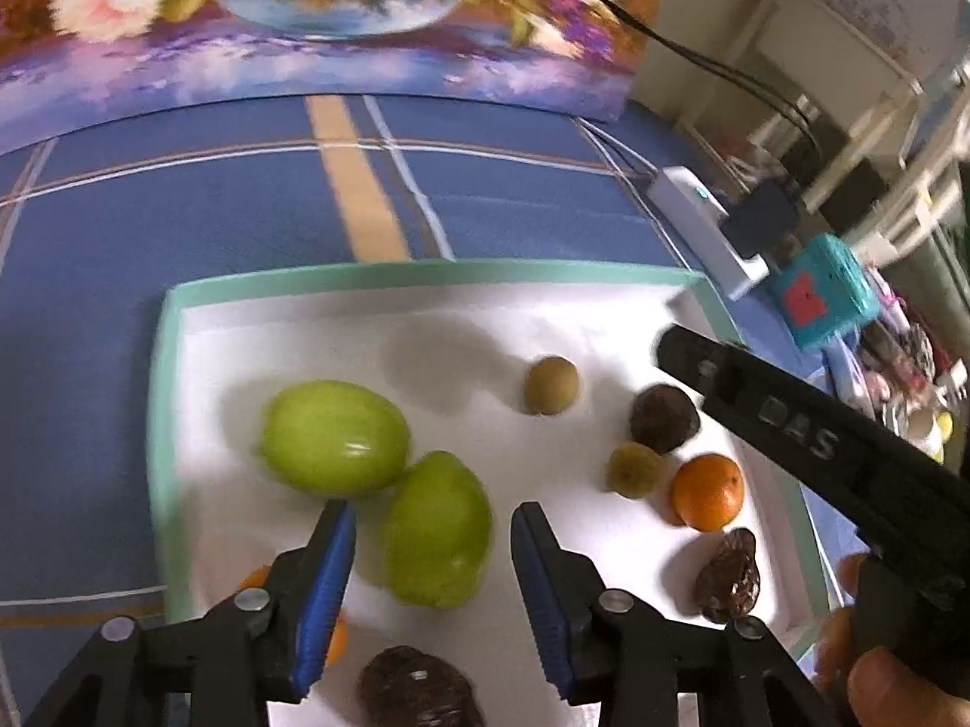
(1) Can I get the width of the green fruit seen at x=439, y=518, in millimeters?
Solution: Side to side, the width of the green fruit seen at x=439, y=518 is about 34 mm.
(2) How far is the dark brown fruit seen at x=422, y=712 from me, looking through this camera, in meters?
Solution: The z-distance from the camera to the dark brown fruit seen at x=422, y=712 is 0.112 m.
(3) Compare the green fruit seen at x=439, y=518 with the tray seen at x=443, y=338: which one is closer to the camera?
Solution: In this photo, of the green fruit seen at x=439, y=518 and the tray seen at x=443, y=338, the one closer to the camera is the green fruit.
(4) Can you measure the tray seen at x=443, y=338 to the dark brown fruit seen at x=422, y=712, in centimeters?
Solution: As the crow flies, the tray seen at x=443, y=338 to the dark brown fruit seen at x=422, y=712 is 15.2 cm.
